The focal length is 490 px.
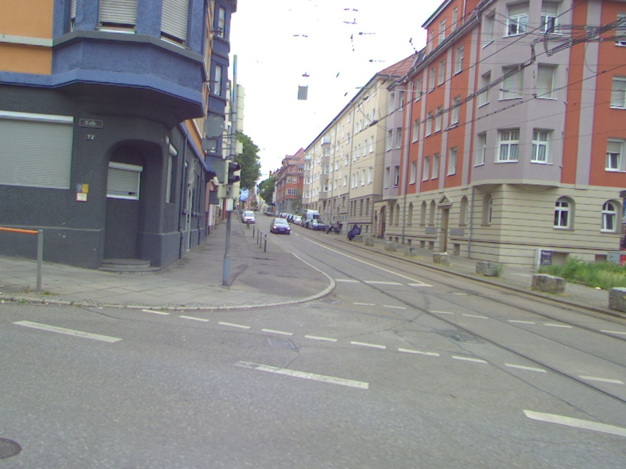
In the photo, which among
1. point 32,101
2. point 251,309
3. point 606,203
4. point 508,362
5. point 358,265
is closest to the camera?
point 508,362

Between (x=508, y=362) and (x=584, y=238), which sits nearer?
(x=508, y=362)

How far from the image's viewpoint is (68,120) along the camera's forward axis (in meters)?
11.4

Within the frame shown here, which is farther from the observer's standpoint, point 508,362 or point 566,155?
point 566,155

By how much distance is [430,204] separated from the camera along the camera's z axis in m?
37.5

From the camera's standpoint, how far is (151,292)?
9917 millimetres

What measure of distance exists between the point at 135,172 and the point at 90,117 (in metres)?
1.89

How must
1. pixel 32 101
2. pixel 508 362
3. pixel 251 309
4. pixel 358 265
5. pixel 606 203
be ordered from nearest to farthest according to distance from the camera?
1. pixel 508 362
2. pixel 251 309
3. pixel 32 101
4. pixel 358 265
5. pixel 606 203

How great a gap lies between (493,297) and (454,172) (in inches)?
836

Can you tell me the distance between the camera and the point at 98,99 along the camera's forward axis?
11.1 m

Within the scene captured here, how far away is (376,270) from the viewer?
20935 millimetres

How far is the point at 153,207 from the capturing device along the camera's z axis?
1299 centimetres

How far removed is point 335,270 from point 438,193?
18968 millimetres

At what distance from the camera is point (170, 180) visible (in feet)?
50.8

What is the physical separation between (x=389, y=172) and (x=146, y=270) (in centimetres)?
3696

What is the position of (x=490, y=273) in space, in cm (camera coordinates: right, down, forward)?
(706, 151, 2040)

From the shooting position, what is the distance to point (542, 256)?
2758cm

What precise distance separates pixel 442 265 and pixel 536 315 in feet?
40.6

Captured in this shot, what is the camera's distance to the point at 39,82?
36.6 feet

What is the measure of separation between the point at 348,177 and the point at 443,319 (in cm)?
5584

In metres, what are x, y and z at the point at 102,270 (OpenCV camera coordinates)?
(-5.11, 0.84, 11.57)

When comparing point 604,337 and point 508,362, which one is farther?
point 604,337

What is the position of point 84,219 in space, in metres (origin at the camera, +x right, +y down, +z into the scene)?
(-5.54, -0.34, 11.54)
